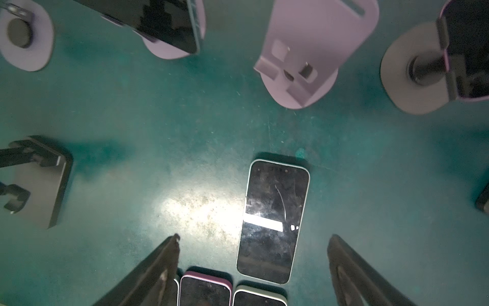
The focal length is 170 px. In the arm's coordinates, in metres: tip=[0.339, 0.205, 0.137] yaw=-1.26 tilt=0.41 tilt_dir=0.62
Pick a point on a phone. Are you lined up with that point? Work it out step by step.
Phone: pixel (277, 188)
Where the gripper would land: (263, 183)
Gap right in the picture ≈ 0.017 m
Gap up in the picture ≈ -0.006 m
Picture right, in the arm's axes = (cos(yaw), sin(yaw)) = (cos(-1.26), sin(-1.26)) = (0.306, -0.952)
Picture up, in the arm's axes = (-sin(yaw), cos(yaw)) = (0.952, 0.306)
Move = gap right · picture right + gap up · picture up = 0.017 · (0.306, -0.952) + (-0.006) · (0.952, 0.306) = (-0.001, -0.018) m
New position = tip + move = (0.339, 0.205) + (-0.001, -0.018) = (0.338, 0.187) m
Distance to move = √((-0.001)² + (-0.018)²) = 0.018 m
Lined up (within 0.02 m)? 0.018 < 0.02, so yes
